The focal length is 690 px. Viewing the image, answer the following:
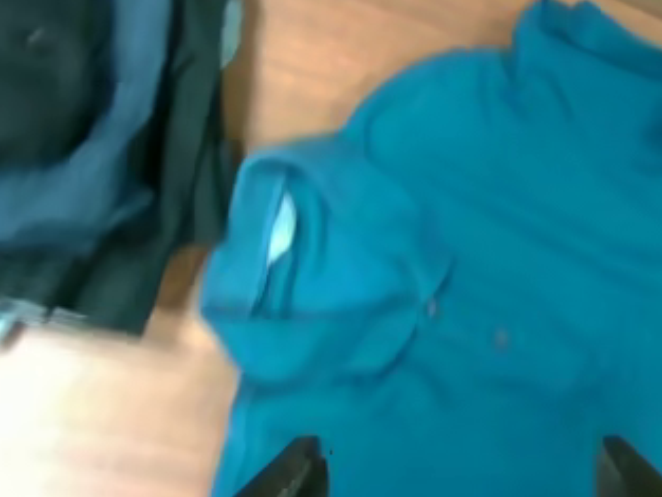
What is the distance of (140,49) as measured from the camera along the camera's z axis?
0.436m

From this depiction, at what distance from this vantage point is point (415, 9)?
54.2 centimetres

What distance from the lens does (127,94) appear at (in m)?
0.428

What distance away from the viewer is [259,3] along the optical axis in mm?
527

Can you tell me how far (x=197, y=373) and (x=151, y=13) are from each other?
0.229 m

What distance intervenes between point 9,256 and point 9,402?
0.105 meters

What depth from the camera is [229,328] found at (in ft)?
1.552

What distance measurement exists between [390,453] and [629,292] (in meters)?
0.228

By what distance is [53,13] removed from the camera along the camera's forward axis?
0.398 m

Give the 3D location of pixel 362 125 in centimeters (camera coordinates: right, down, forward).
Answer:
(2.5, -9.0, 50.8)

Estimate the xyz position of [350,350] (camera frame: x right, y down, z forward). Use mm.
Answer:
(15, 70, 486)

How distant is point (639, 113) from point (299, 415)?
36.5 cm

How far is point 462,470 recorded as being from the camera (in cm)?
48.5

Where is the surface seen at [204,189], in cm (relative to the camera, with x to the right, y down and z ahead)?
(-7.8, -3.8, 46.2)

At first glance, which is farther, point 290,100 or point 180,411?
point 290,100

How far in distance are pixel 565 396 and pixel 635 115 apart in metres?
0.242

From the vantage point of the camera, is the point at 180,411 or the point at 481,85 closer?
the point at 180,411

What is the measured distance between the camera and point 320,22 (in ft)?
1.739

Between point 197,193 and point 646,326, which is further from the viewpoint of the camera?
point 646,326

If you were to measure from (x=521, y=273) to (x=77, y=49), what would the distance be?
32.9cm

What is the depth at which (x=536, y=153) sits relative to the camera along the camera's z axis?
531 millimetres
